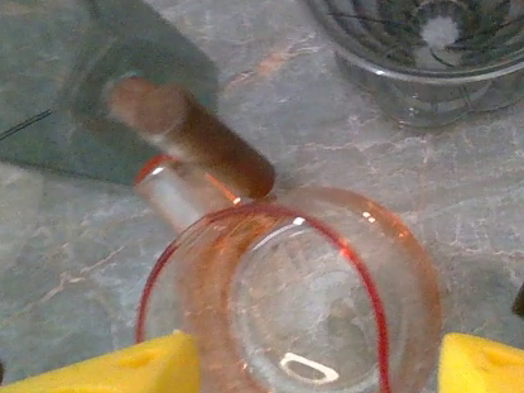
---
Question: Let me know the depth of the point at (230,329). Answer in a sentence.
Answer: The z-distance from the camera to the point at (230,329) is 235 mm.

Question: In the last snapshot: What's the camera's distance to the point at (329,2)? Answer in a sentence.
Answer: Looking through the camera, the point at (329,2) is about 162 mm away.

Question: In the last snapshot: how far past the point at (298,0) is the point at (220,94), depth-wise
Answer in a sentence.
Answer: The depth of the point at (220,94) minus the depth of the point at (298,0) comes out to 98 mm.

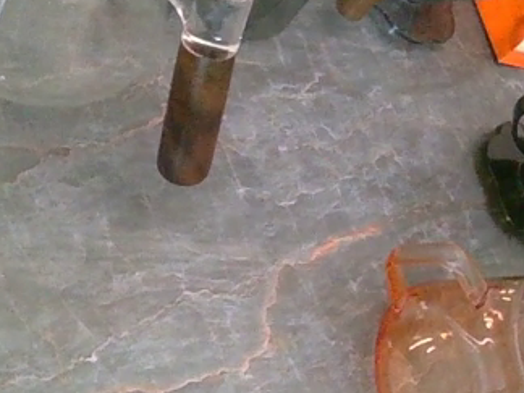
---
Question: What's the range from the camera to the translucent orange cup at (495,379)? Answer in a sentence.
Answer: The translucent orange cup at (495,379) appears at a camera distance of 261 mm.

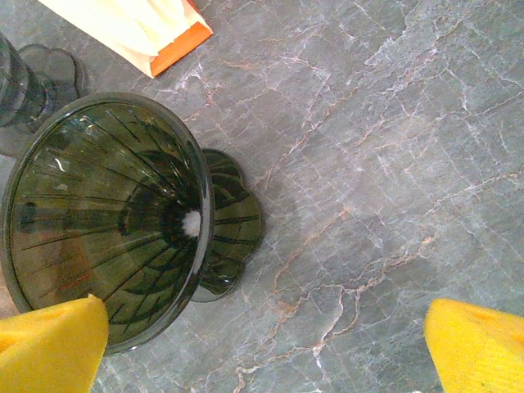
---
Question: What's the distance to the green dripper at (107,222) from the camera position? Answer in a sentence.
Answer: In this image, the depth of the green dripper at (107,222) is roughly 172 mm.

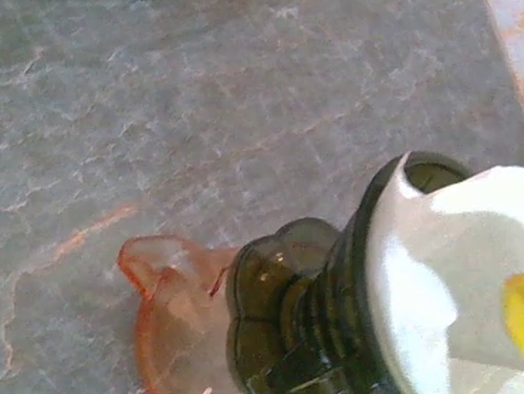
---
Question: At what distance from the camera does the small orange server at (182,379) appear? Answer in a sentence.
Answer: The camera sees the small orange server at (182,379) at a depth of 281 mm.

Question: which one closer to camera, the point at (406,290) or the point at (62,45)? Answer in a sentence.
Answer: Checking the point at (406,290) against the point at (62,45), the one with less depth is the point at (406,290).

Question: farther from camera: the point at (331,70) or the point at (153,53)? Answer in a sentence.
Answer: Looking at the point at (331,70) and the point at (153,53), the one further back is the point at (331,70).

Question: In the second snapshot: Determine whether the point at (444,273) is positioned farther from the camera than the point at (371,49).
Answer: Nope.

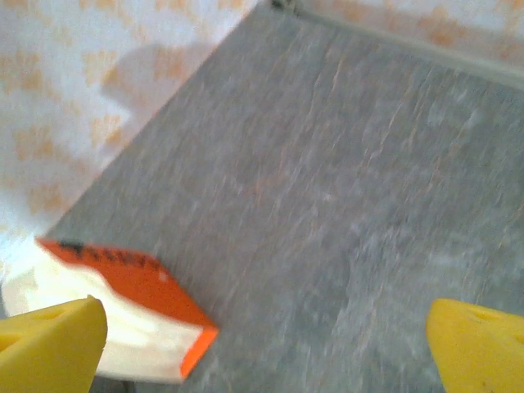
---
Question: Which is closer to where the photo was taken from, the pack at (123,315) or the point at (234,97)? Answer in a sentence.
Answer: For the pack at (123,315) versus the point at (234,97), closer to the camera is the pack at (123,315).

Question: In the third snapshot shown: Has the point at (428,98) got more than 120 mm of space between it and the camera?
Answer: Yep.

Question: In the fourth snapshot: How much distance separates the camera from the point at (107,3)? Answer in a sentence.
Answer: From where the picture was taken, the point at (107,3) is about 345 mm away.

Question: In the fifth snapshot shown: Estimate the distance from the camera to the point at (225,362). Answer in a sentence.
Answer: The camera is separated from the point at (225,362) by 277 mm.

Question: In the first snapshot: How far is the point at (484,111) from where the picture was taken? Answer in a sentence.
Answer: The range from the camera to the point at (484,111) is 199 mm.

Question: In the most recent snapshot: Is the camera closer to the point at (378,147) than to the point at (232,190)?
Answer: Yep.

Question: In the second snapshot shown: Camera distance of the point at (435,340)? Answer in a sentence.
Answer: The depth of the point at (435,340) is 290 mm.

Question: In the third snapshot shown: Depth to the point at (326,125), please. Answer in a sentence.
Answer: From where the picture was taken, the point at (326,125) is about 189 mm away.

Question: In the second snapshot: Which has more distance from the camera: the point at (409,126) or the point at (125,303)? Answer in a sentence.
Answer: Out of the point at (125,303) and the point at (409,126), the one further from the camera is the point at (409,126).

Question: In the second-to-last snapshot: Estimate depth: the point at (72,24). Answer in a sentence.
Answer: The point at (72,24) lies at roughly 325 mm from the camera.

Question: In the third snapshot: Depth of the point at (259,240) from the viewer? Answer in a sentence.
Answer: The camera depth at the point at (259,240) is 193 mm.

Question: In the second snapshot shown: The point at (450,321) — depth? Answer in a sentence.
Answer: The point at (450,321) sits 286 mm from the camera.

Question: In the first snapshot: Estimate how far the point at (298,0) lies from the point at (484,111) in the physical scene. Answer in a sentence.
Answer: The point at (298,0) lies at a distance from the point at (484,111) of about 98 mm.

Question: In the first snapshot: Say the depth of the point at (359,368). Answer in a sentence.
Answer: The point at (359,368) appears at a camera distance of 214 mm.

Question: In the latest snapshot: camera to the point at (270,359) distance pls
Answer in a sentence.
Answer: In camera coordinates, the point at (270,359) has a depth of 260 mm.

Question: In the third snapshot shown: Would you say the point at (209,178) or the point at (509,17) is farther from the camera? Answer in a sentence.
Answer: Of the point at (209,178) and the point at (509,17), the one farther from the camera is the point at (509,17).

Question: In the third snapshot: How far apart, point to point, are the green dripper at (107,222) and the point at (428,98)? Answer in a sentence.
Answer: Between the green dripper at (107,222) and the point at (428,98), the distance is 187 mm.

